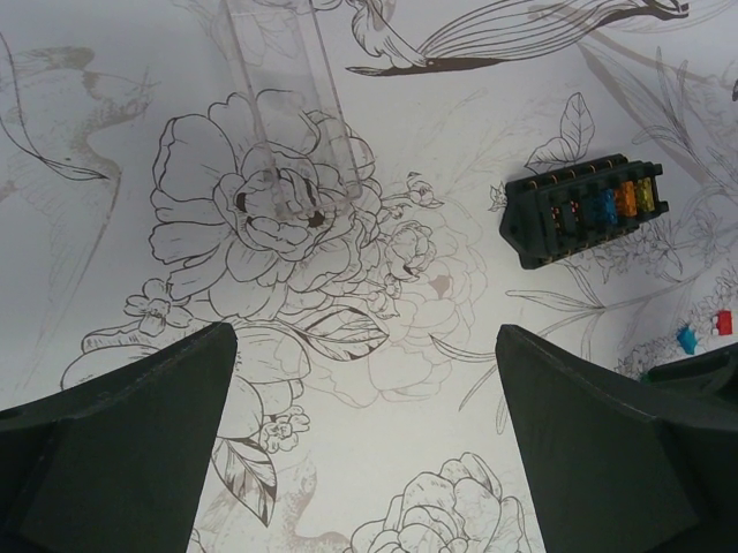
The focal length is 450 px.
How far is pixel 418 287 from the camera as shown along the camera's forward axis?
0.789 feet

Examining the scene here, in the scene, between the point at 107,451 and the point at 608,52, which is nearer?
the point at 107,451

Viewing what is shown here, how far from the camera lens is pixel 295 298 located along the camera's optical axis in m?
0.214

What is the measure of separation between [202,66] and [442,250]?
145 millimetres

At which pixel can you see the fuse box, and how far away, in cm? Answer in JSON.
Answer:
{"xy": [582, 207], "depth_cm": 25.0}

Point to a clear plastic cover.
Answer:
(288,127)

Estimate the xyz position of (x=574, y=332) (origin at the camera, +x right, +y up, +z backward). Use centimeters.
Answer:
(13.1, -3.5, -28.8)

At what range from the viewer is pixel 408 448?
24.2 cm

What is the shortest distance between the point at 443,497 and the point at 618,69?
0.958ft

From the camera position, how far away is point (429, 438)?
0.247 m

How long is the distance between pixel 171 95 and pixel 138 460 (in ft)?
0.512

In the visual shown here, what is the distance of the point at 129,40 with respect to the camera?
0.182 metres

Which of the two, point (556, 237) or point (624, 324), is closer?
point (556, 237)

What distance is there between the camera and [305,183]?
214mm

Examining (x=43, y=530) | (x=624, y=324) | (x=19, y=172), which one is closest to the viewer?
(x=43, y=530)

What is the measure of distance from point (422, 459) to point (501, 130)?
0.623 feet

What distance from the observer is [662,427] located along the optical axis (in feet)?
0.218

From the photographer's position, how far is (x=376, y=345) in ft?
0.761

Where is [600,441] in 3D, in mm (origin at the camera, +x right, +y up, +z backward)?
(43, -31, -84)
